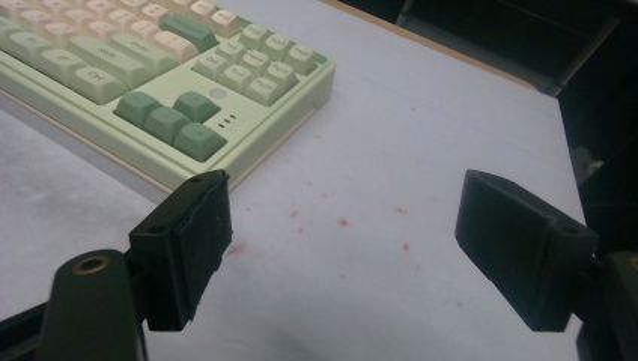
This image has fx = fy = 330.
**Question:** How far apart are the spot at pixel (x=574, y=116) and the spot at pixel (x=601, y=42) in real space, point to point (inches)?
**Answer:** ~14.2 inches

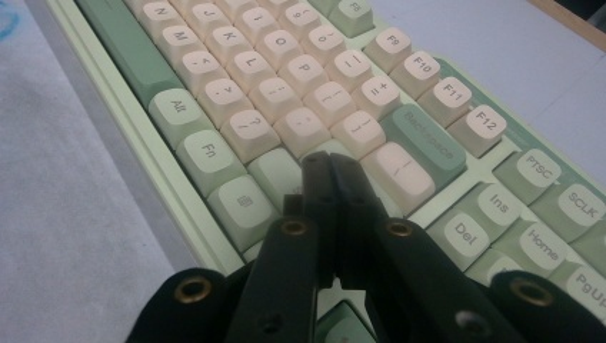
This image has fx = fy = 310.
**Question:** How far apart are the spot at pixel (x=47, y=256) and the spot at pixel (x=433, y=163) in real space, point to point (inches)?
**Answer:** ~5.7 inches

